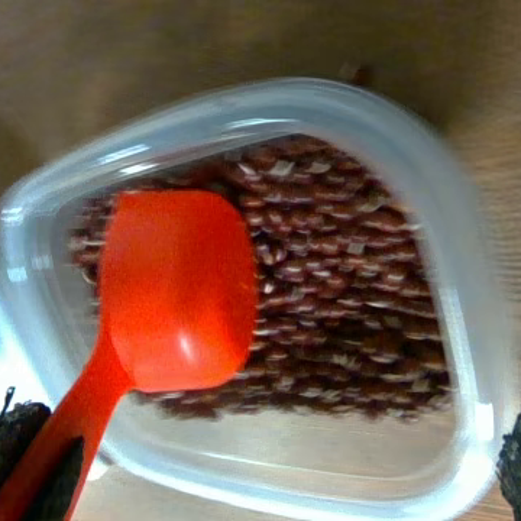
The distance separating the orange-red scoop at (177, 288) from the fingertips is 0.045 meters.
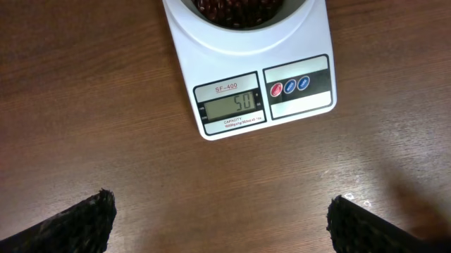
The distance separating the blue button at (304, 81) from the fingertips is 0.184 meters.
